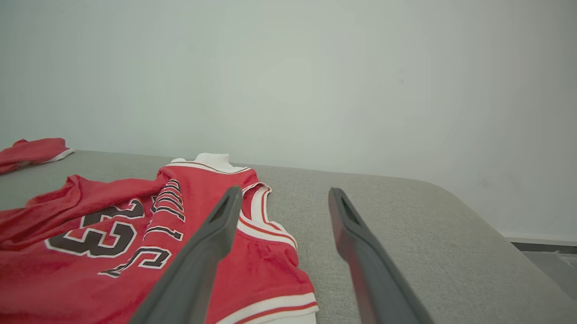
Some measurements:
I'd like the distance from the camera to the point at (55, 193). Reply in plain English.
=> The depth is 0.287 meters.
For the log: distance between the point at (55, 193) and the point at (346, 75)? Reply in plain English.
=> approx 0.609 meters
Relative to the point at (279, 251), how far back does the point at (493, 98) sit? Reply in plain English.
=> 0.347 meters more distance.
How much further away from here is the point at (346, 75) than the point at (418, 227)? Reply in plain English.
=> By about 0.258 meters.
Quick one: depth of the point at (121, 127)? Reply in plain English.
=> Depth: 0.667 meters.
